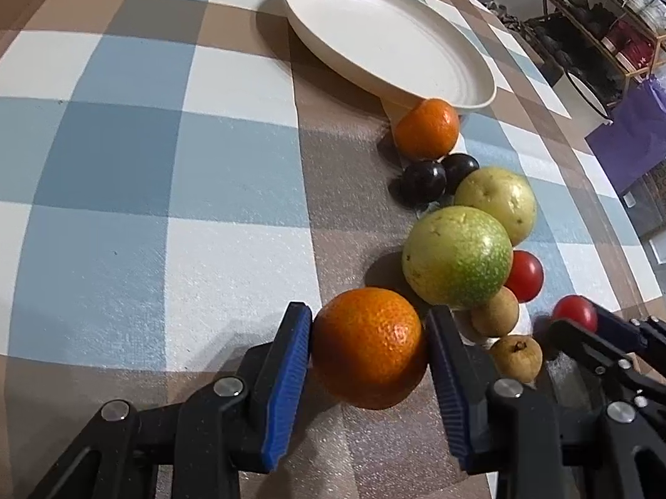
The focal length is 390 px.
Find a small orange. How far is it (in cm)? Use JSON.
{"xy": [429, 132], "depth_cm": 24.3}
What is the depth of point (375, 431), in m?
0.15
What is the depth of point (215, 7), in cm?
27.1
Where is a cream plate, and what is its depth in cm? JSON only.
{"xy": [377, 35], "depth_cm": 34.7}
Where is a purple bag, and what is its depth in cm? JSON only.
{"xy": [651, 120], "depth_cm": 121.8}
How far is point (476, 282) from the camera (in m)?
0.17
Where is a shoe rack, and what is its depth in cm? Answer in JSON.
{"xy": [665, 41], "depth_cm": 123.2}
